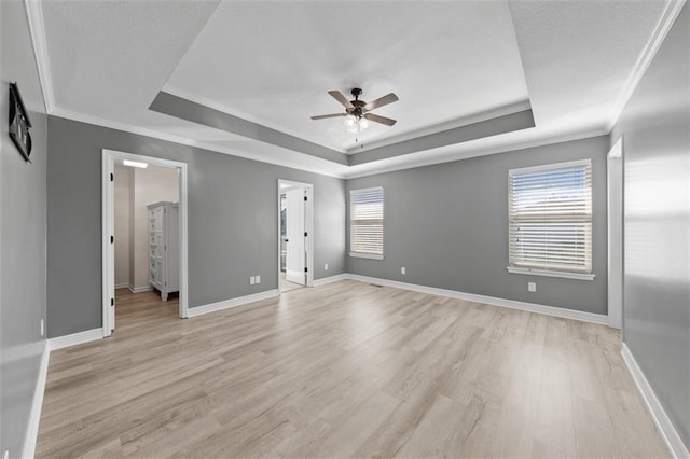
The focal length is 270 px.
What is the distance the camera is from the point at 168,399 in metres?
2.03

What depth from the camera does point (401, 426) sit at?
1752 mm

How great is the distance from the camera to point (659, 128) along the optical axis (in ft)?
6.03

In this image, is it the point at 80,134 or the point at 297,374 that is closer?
the point at 297,374

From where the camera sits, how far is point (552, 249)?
3898 mm

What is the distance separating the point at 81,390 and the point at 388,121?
373 centimetres

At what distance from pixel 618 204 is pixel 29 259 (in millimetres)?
5657

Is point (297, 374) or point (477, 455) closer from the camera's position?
point (477, 455)

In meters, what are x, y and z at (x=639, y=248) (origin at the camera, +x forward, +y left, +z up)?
(2.15, -2.33, -0.15)

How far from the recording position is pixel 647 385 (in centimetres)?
197

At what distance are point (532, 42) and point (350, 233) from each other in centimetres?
498

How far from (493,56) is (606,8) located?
956mm

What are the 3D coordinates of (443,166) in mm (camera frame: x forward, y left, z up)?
(4926, -1779, 1137)

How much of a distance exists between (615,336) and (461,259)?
2049 millimetres

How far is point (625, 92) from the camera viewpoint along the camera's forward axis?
2.51m

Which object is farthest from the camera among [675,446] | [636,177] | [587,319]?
[587,319]

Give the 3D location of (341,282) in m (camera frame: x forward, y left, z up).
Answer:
(6.10, 0.08, -1.19)

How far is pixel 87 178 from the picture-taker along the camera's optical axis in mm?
3045

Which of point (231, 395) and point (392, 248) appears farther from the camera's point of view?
point (392, 248)

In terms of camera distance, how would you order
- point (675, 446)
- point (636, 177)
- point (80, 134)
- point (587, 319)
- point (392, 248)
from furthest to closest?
point (392, 248) > point (587, 319) > point (80, 134) > point (636, 177) > point (675, 446)

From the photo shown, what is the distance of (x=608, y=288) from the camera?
3.44m

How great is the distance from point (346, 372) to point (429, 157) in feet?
12.5

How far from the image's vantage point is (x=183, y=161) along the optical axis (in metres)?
3.83
